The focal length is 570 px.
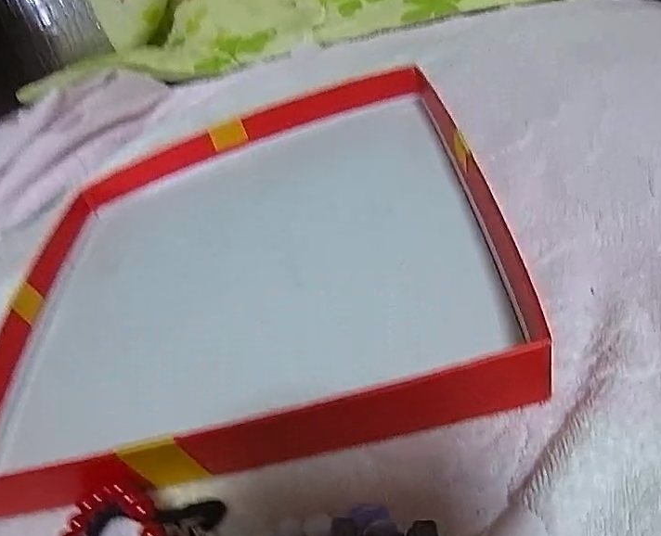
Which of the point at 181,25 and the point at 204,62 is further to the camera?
the point at 181,25

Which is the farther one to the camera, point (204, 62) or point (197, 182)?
point (204, 62)

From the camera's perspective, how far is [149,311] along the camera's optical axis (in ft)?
0.943

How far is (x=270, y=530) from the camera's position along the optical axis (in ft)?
0.547

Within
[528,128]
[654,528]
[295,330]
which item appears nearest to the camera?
[654,528]

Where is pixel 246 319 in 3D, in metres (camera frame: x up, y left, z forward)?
(-0.022, 0.038, 0.254)

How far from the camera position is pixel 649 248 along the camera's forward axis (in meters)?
0.223

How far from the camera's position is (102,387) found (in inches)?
10.03

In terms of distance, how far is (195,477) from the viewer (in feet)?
0.634

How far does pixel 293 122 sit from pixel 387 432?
270 millimetres

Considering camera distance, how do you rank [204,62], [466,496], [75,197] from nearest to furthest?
[466,496] < [75,197] < [204,62]

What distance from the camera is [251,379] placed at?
22.5cm

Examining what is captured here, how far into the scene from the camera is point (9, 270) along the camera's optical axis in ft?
1.431

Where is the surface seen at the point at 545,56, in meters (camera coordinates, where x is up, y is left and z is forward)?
(0.178, -0.166, 0.416)

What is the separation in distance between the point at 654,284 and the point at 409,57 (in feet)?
1.150

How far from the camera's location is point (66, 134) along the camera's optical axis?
0.578 meters

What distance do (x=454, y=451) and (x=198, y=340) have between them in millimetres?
131

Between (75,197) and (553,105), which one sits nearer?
(553,105)

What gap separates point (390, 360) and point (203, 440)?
0.075 meters

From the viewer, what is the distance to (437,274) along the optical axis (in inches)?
9.40

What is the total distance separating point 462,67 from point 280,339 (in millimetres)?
302

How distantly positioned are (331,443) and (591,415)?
0.088 meters

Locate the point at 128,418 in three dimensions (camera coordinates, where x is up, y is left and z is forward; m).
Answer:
(-0.062, 0.089, 0.232)
